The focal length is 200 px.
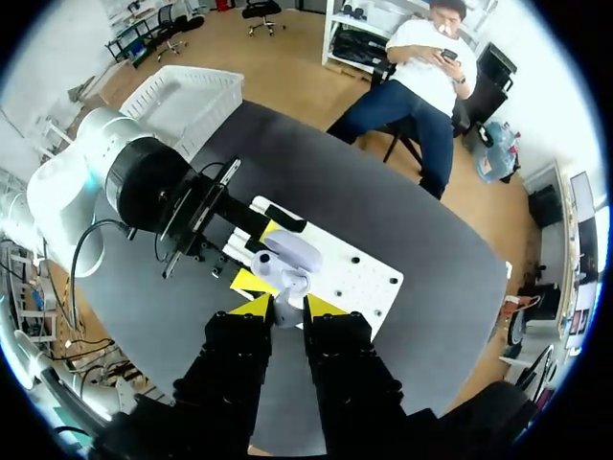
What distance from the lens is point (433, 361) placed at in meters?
0.272

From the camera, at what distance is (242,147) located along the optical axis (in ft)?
1.258

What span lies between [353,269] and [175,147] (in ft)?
1.267

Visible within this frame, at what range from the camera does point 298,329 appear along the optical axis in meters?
0.300

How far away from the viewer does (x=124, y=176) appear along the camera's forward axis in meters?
0.092

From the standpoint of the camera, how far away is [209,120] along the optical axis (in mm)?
355

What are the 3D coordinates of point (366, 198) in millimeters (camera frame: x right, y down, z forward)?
(131, -45, 357)

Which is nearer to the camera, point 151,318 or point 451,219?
point 151,318

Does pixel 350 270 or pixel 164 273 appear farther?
pixel 350 270

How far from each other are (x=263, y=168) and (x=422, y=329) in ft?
1.442

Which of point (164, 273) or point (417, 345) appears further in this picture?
point (417, 345)

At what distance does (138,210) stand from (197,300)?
24.9 centimetres

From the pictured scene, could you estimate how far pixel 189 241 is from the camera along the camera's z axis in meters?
0.160

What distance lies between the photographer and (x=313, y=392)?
267mm

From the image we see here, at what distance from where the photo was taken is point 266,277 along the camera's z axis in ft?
0.491

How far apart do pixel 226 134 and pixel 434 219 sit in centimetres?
47.5

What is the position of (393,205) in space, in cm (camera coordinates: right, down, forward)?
(18.6, -3.4, 35.5)

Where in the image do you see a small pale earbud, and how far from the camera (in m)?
[284, 312], 0.107 m
